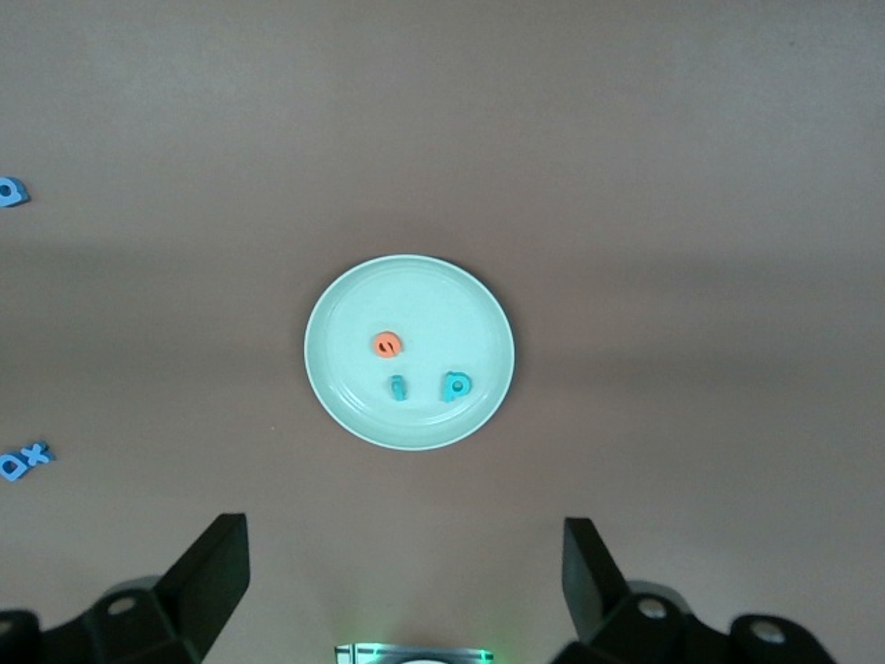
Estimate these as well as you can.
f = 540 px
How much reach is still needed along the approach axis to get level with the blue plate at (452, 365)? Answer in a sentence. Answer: The fingertips would draw level with the blue plate at (452, 365) after a forward move of 366 mm.
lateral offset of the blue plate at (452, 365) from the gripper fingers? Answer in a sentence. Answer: The lateral offset of the blue plate at (452, 365) from the gripper fingertips is 21 mm to the right.
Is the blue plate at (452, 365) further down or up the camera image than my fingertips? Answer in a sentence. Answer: In the camera image, the blue plate at (452, 365) appears further up.
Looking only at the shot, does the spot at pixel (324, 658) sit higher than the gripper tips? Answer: No.
